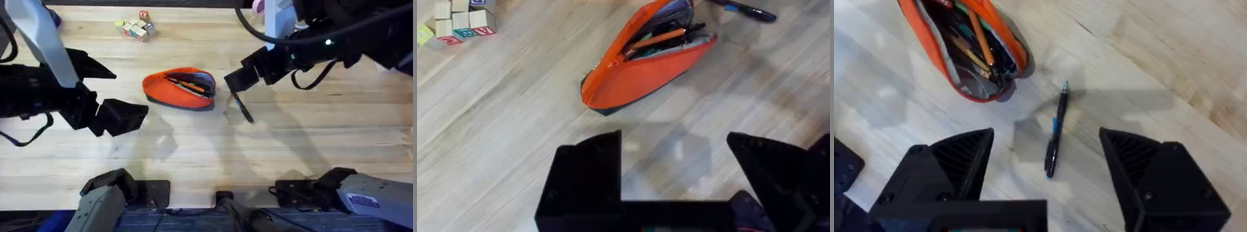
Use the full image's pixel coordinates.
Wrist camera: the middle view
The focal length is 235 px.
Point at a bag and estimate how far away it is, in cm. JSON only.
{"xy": [642, 67], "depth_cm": 34.0}
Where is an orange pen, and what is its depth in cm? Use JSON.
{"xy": [659, 37], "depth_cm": 37.7}
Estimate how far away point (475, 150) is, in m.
0.41
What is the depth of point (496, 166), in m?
0.41
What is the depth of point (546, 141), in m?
0.41
